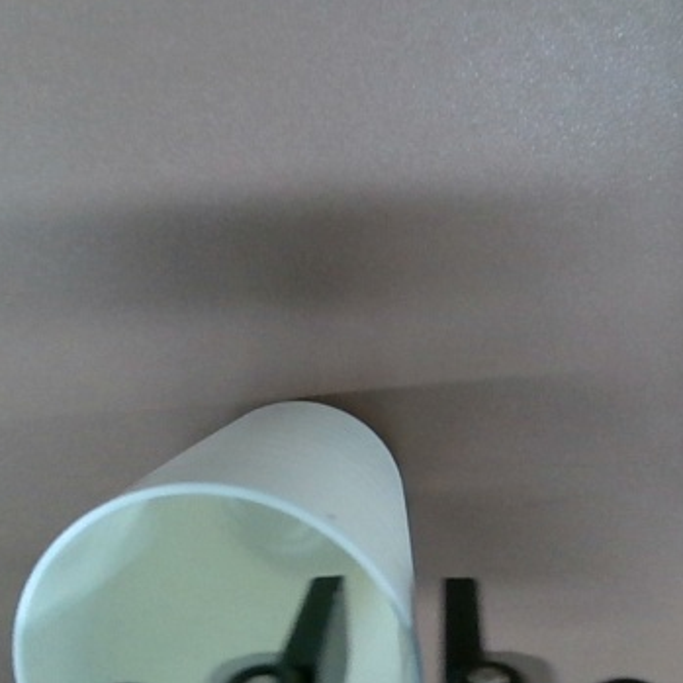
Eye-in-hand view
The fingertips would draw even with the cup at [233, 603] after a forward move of 3 centimeters.
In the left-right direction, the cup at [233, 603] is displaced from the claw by 4 centimeters to the left.
